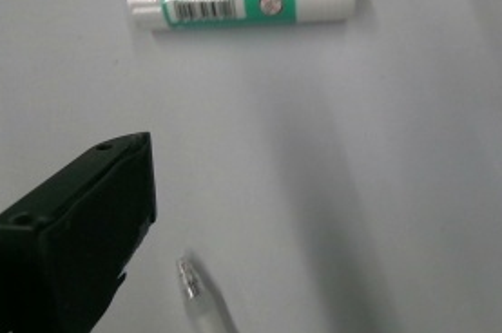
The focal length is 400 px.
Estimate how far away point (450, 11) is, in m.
0.188
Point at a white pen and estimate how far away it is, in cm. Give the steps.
Pixel: (202, 306)
Edges: (185, 307), (211, 293)
Apparent size = sqrt((211 - 185)^2 + (307 - 293)^2) = 30 px
Physical size: about 1.2 cm
Depth = focal length * physical size / apparent size = 400 * 1.2 / 30 = 16.0 cm
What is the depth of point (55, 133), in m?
0.177
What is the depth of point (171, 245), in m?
0.168
